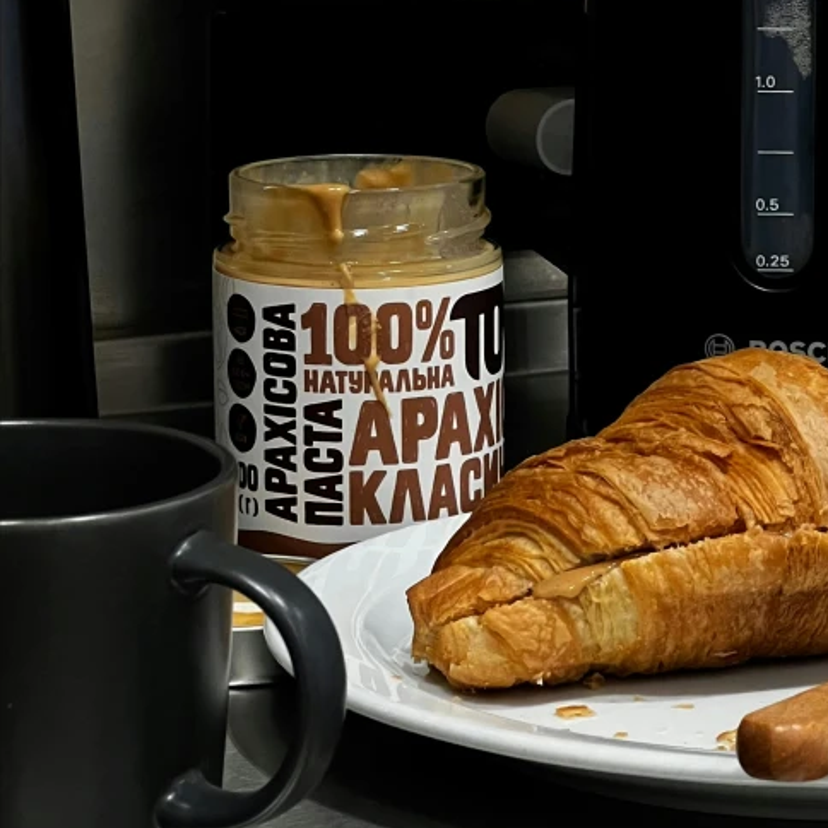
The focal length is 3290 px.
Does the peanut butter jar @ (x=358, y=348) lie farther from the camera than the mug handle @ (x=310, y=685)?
Yes.
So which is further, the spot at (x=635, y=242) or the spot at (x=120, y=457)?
The spot at (x=635, y=242).
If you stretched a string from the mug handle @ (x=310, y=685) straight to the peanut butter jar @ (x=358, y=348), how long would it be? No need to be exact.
0.25 metres.
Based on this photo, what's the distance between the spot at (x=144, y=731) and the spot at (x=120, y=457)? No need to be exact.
0.07 metres.
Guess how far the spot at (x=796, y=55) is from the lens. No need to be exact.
0.95 metres.
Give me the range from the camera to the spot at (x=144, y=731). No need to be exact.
0.72 metres.
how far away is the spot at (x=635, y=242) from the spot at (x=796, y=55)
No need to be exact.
0.07 metres.
